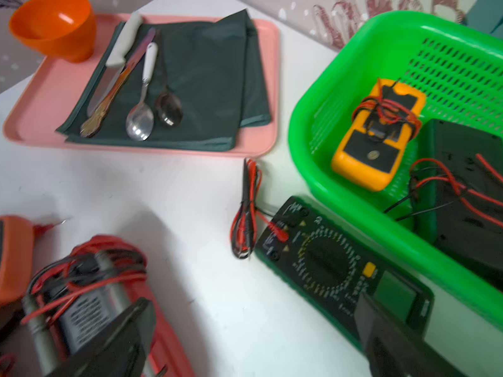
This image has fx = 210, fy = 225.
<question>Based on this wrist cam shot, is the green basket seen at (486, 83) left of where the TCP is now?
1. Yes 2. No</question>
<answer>2</answer>
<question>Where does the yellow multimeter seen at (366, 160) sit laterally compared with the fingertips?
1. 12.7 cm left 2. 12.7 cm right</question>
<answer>2</answer>
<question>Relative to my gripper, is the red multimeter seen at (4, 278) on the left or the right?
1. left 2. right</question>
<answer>1</answer>
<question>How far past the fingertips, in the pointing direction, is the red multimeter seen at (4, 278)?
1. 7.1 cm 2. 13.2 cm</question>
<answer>1</answer>
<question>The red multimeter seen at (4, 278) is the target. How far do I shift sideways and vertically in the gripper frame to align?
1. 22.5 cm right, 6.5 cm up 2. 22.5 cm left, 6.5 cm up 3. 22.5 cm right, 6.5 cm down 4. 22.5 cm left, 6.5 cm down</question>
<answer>4</answer>
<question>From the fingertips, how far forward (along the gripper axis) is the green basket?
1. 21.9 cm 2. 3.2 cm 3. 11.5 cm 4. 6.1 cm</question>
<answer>1</answer>
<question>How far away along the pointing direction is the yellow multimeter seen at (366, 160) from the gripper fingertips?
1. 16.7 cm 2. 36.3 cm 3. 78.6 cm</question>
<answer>1</answer>
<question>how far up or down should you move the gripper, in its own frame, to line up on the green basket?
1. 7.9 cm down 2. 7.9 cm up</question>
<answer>2</answer>
